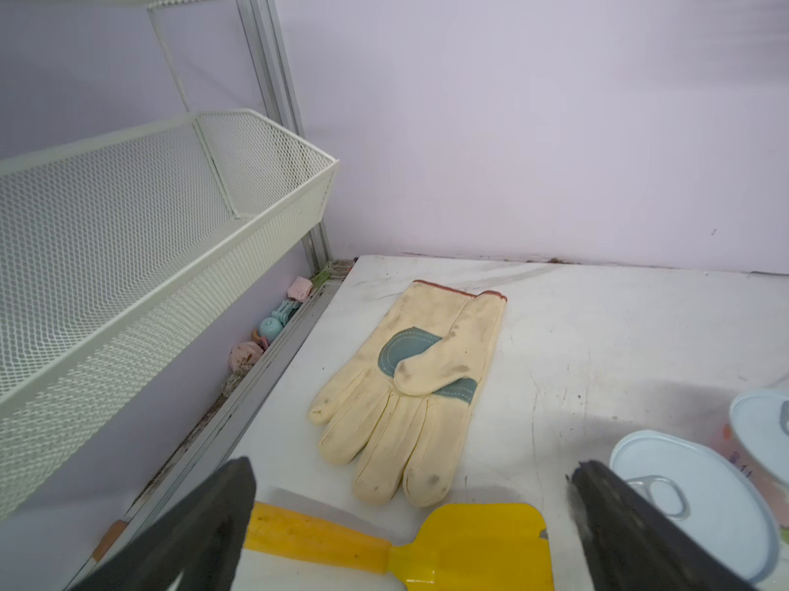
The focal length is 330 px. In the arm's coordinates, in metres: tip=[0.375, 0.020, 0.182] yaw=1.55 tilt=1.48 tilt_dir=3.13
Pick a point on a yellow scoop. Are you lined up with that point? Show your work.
Yellow scoop: at (463, 547)
Going straight down, the gripper lands: below the image
Error right in the image ≈ 0.017 m
Error up in the image ≈ 0.046 m
Image right, in the arm's axes = (cos(yaw), sin(yaw)) = (cos(1.55), sin(1.55)) = (0.021, 1.000)
Image up, in the arm's axes = (-sin(yaw), cos(yaw)) = (-1.000, 0.021)
Move = error right × image right + error up × image up = 0.017 × (0.021, 1.000) + 0.046 × (-1.000, 0.021) = (-0.046, 0.018) m
Goal = tip + move = (0.375, 0.020) + (-0.046, 0.018) = (0.329, 0.038) m
Length of the move = √((-0.046)² + 0.018²) = 0.049 m
Lined up (within 0.02 m)? 0.049 ≥ 0.02, so no
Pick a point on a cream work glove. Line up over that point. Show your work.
Cream work glove: at (413, 388)
Going straight down, the gripper lands: below the image
Error right in the image ≈ -0.015 m
Error up in the image ≈ 0.160 m
Image right, in the arm's axes = (cos(yaw), sin(yaw)) = (cos(1.55), sin(1.55)) = (0.021, 1.000)
Image up, in the arm's axes = (-sin(yaw), cos(yaw)) = (-1.000, 0.021)
Move = error right × image right + error up × image up = -0.015 × (0.021, 1.000) + 0.160 × (-1.000, 0.021) = (-0.160, -0.012) m
Goal = tip + move = (0.375, 0.020) + (-0.160, -0.012) = (0.215, 0.008) m
Length of the move = √((-0.160)² + (-0.012)²) = 0.160 m
Lined up before moving (within 0.02 m)? 0.160 ≥ 0.02, so no
